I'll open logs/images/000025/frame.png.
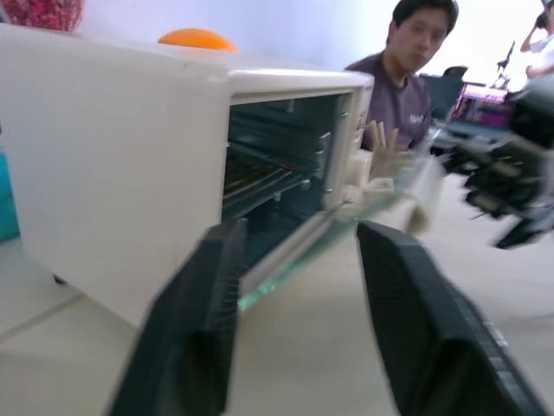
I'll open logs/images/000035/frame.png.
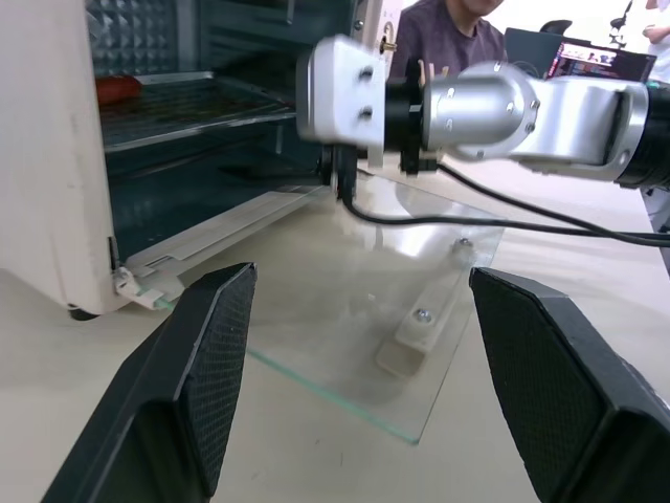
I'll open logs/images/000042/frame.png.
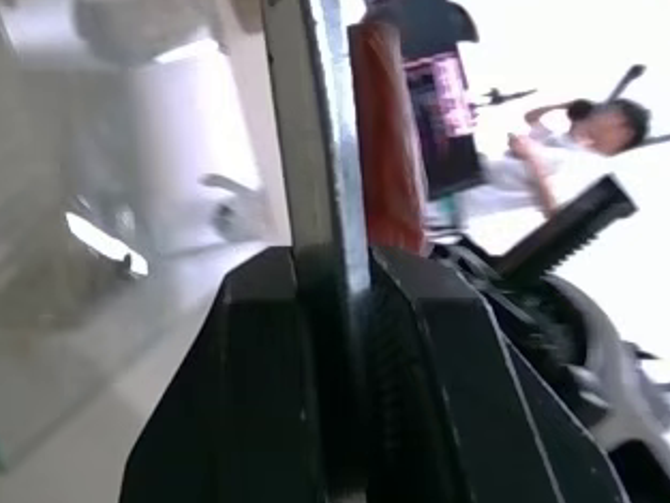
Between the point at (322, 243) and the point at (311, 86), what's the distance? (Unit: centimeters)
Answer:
1.4
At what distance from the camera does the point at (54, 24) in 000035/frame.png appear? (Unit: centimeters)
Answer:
14.1
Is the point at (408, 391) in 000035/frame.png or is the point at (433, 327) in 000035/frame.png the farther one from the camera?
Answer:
point at (433, 327) in 000035/frame.png
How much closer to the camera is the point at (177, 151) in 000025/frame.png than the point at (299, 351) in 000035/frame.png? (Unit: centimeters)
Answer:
6.8
